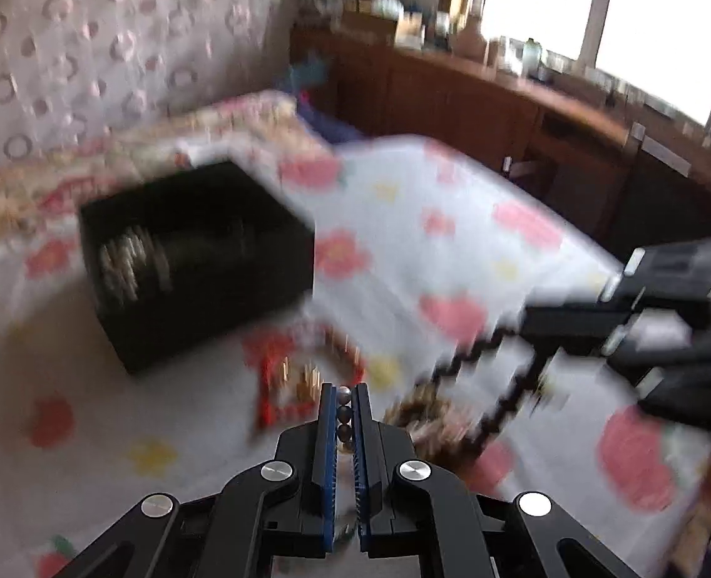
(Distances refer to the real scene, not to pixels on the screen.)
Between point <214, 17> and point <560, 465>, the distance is 85.0 inches.
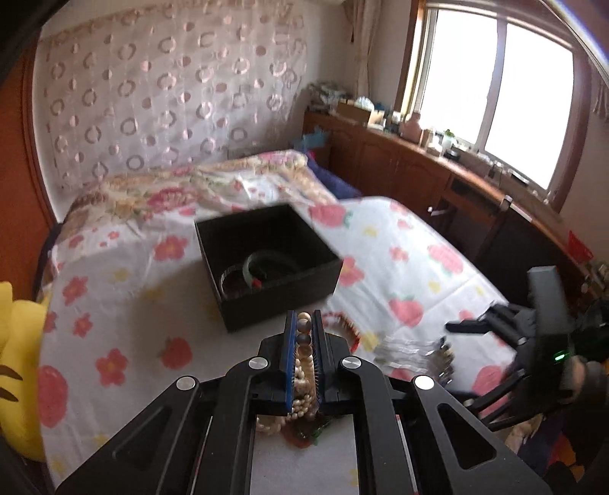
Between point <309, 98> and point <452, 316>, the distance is 88.7 inches.
